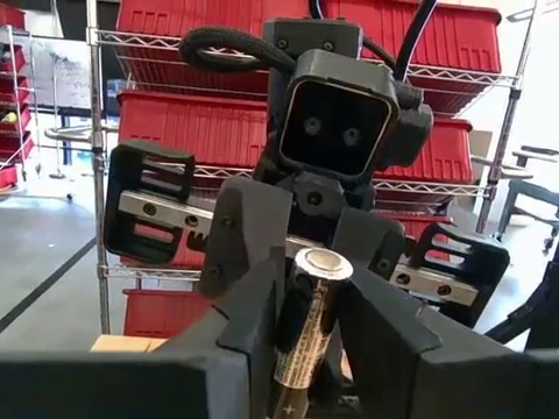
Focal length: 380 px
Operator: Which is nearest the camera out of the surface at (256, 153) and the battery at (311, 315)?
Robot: The battery at (311, 315)
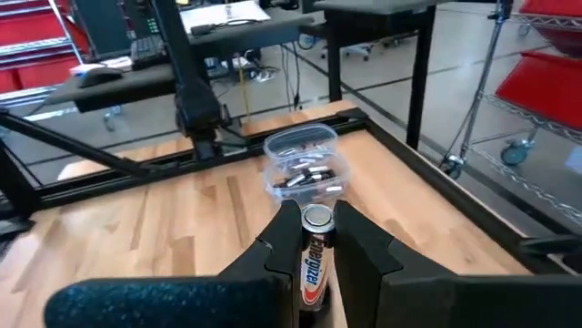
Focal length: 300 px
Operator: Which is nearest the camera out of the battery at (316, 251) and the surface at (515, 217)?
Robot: The battery at (316, 251)
